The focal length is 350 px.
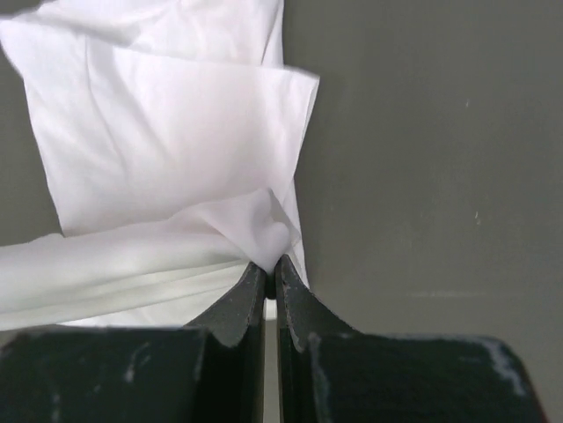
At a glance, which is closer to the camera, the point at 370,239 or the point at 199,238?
the point at 199,238

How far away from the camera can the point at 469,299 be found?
26.4cm

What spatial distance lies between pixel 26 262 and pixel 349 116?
227mm

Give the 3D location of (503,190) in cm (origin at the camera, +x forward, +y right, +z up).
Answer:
(25.4, 16.5, 1.8)

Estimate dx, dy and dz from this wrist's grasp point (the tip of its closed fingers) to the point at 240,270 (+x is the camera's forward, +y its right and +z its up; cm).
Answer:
(0.8, -1.5, -0.5)

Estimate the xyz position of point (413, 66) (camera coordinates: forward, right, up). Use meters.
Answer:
(0.256, 0.099, 0.110)

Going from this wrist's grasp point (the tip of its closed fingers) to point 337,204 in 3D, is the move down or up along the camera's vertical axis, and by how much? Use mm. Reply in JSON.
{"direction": "up", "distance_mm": 28}

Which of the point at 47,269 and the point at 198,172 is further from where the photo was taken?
the point at 198,172

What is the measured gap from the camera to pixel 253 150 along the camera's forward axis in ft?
0.819

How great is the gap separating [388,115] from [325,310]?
0.696 ft

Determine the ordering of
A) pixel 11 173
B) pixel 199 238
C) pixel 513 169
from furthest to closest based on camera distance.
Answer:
1. pixel 11 173
2. pixel 513 169
3. pixel 199 238

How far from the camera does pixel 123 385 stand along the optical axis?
0.030m

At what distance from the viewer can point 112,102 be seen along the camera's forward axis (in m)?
0.266

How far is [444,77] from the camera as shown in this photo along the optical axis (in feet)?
0.830

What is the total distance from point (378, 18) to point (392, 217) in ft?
0.493

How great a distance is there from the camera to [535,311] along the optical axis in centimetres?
25.8

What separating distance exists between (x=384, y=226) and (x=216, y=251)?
16.2cm

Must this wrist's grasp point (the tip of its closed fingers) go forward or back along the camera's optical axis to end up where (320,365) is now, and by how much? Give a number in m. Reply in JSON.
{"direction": "back", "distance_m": 0.116}

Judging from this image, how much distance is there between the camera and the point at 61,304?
179 mm

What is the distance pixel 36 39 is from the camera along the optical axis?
0.249 meters

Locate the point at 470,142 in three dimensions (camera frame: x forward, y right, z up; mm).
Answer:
(254, 140, 54)

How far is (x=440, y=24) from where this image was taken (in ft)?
0.821

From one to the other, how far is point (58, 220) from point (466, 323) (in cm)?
36.0

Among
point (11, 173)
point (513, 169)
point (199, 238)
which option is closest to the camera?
point (199, 238)

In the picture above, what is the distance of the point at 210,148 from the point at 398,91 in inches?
5.82

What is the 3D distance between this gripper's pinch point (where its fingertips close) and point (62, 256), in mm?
105

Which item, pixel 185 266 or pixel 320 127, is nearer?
pixel 185 266
